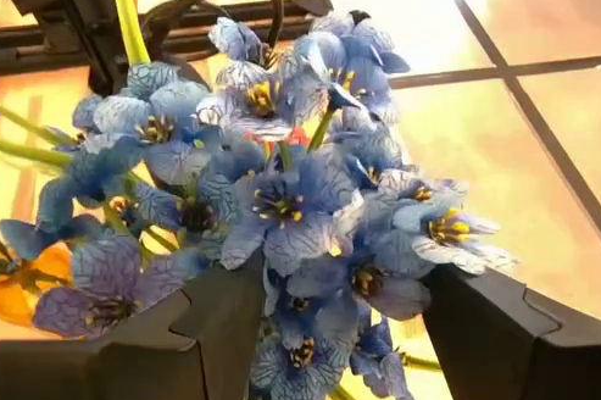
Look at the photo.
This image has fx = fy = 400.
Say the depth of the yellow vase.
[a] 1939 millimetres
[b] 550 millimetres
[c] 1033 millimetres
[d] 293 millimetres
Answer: [d] 293 millimetres
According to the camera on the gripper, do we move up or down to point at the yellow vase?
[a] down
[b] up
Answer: [a] down
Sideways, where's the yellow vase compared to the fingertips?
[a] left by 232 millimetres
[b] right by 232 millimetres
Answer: [a] left by 232 millimetres
